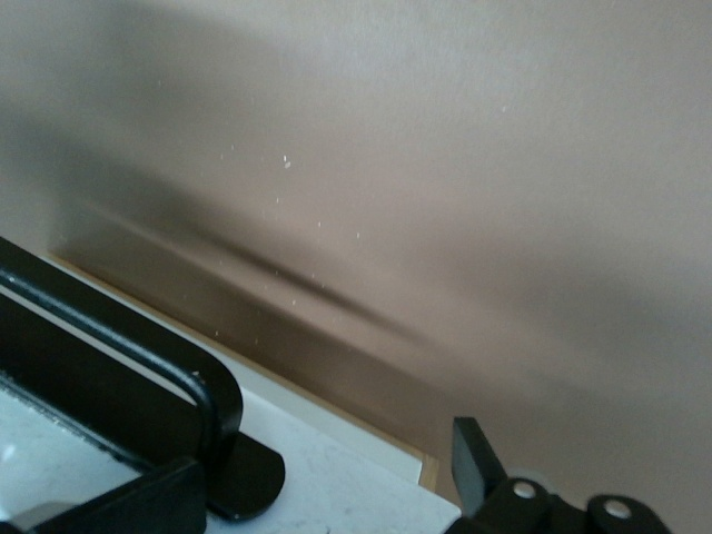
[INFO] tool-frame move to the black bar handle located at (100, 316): left 2.9 in, up 1.8 in and back 0.8 in
